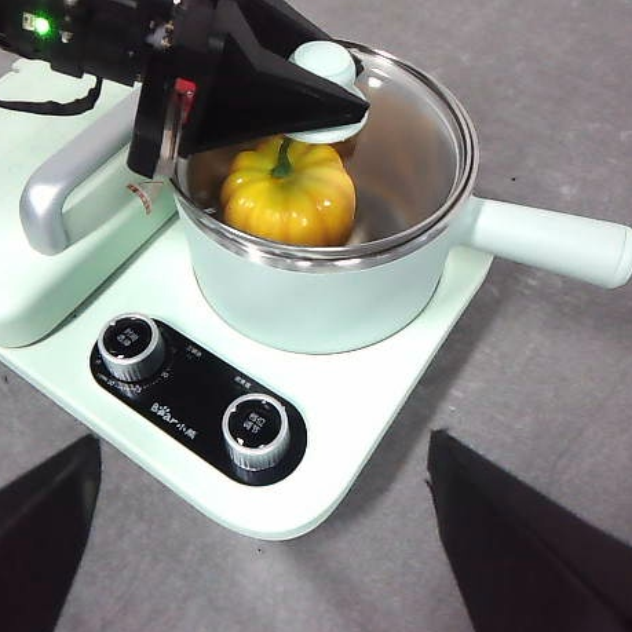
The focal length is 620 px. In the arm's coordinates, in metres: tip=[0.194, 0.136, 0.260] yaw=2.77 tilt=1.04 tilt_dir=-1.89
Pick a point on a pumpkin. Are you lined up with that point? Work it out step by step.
Pumpkin: pixel (287, 197)
Where the gripper would land if lowered straight down: below the picture
Gap right in the picture ≈ 0.002 m
Gap up in the picture ≈ 0.209 m
Picture right, in the arm's axes = (cos(yaw), sin(yaw)) = (cos(2.77), sin(2.77)) = (-0.932, 0.363)
Picture up, in the arm's axes = (-sin(yaw), cos(yaw)) = (-0.363, -0.932)
Move = gap right × picture right + gap up × picture up = 0.002 × (-0.932, 0.363) + 0.209 × (-0.363, -0.932) = (-0.078, -0.194) m
New position = tip + move = (0.194, 0.136) + (-0.078, -0.194) = (0.116, -0.058) m
Distance to move = √((-0.078)² + (-0.194)²) = 0.209 m
Lined up (within 0.02 m)? 0.209 ≥ 0.02, so no
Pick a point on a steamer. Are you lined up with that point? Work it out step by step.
Steamer: pixel (318, 309)
Where the gripper would land if lowered straight down: below the picture
Gap right in the picture ≈ 0.015 m
Gap up in the picture ≈ 0.137 m
Picture right, in the arm's axes = (cos(yaw), sin(yaw)) = (cos(2.77), sin(2.77)) = (-0.932, 0.363)
Picture up, in the arm's axes = (-sin(yaw), cos(yaw)) = (-0.363, -0.932)
Move = gap right × picture right + gap up × picture up = 0.015 × (-0.932, 0.363) + 0.137 × (-0.363, -0.932) = (-0.064, -0.122) m
New position = tip + move = (0.194, 0.136) + (-0.064, -0.122) = (0.130, 0.014) m
Distance to move = √((-0.064)² + (-0.122)²) = 0.138 m
Lined up (within 0.02 m)? 0.138 ≥ 0.02, so no
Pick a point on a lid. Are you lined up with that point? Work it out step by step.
Lid: pixel (416, 114)
Where the gripper would land if lowered straight down: below the picture
Gap right in the picture ≈ 0.074 m
Gap up in the picture ≈ 0.236 m
Picture right, in the arm's axes = (cos(yaw), sin(yaw)) = (cos(2.77), sin(2.77)) = (-0.932, 0.363)
Picture up, in the arm's axes = (-sin(yaw), cos(yaw)) = (-0.363, -0.932)
Move = gap right × picture right + gap up × picture up = 0.074 × (-0.932, 0.363) + 0.236 × (-0.363, -0.932) = (-0.155, -0.193) m
New position = tip + move = (0.194, 0.136) + (-0.155, -0.193) = (0.039, -0.057) m
Distance to move = √((-0.155)² + (-0.193)²) = 0.248 m
Lined up (within 0.02 m)? 0.248 ≥ 0.02, so no
